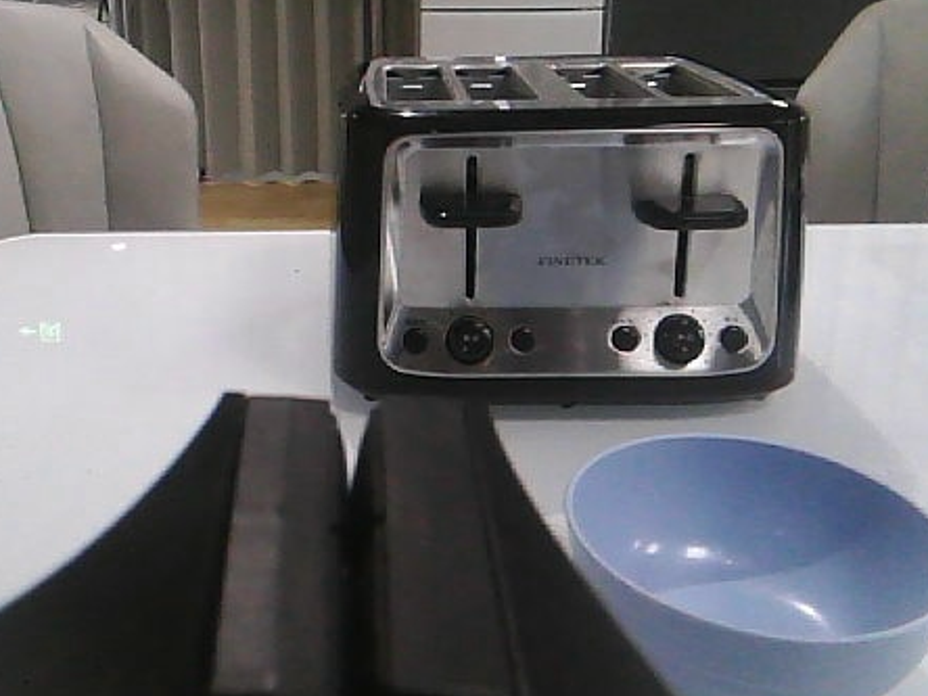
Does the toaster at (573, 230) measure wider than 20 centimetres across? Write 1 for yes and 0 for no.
1
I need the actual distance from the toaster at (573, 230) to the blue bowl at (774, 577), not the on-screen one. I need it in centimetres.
It's about 20.4 centimetres.
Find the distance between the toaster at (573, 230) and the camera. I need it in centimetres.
56.0 centimetres from the camera.
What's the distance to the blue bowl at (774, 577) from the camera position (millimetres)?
It's about 424 millimetres away.
